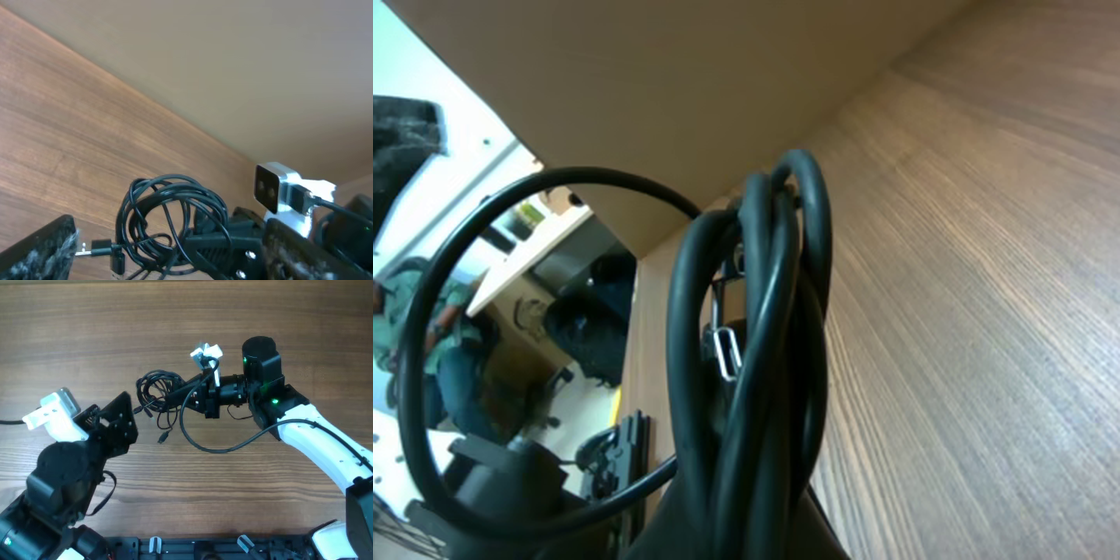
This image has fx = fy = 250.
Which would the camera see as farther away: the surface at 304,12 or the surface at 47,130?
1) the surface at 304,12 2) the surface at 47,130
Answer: 1
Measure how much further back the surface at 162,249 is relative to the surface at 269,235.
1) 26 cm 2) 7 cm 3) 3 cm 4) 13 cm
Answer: 4
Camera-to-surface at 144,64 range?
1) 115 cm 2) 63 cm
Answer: 2
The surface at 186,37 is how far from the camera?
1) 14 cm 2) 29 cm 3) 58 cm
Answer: 3
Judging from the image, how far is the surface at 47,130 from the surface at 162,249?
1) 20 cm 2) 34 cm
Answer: 2
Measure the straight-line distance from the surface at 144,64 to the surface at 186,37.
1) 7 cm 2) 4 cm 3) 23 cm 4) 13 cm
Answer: 4
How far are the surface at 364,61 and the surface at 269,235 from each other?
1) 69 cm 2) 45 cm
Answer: 1
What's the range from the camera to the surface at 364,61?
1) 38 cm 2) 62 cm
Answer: 2
